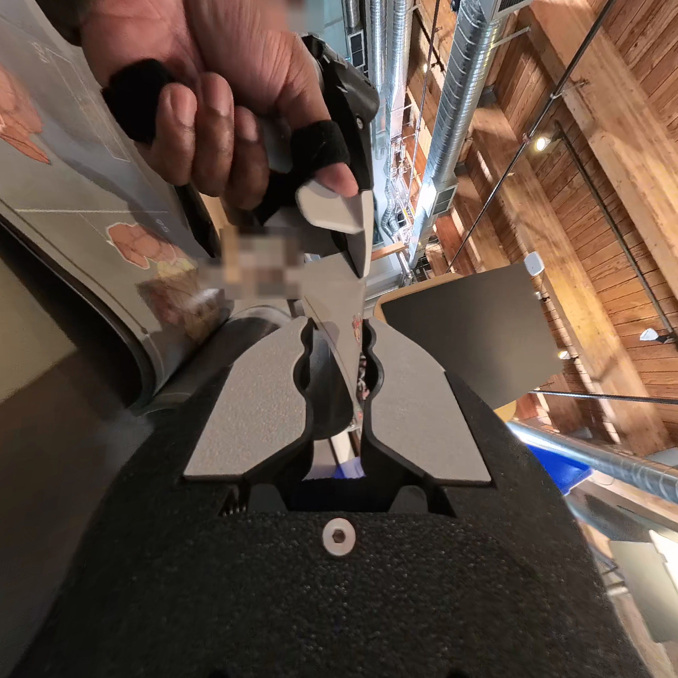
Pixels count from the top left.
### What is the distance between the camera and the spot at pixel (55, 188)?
I'd estimate 12.7 centimeters.

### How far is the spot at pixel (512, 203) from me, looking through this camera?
Close to 334.5 centimeters.

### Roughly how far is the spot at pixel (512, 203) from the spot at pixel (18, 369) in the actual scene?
roughly 421.0 centimeters

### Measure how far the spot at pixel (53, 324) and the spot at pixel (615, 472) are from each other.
It comes to 377.3 centimeters.

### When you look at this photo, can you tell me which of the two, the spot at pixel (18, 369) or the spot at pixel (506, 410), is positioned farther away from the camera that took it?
The spot at pixel (506, 410) is further away.

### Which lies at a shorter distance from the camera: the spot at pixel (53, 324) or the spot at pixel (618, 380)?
The spot at pixel (53, 324), I think.

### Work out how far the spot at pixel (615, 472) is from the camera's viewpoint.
The camera is 256.2 centimeters from the spot at pixel (615, 472).

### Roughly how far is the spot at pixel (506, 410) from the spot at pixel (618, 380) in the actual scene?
About 346.6 centimeters.

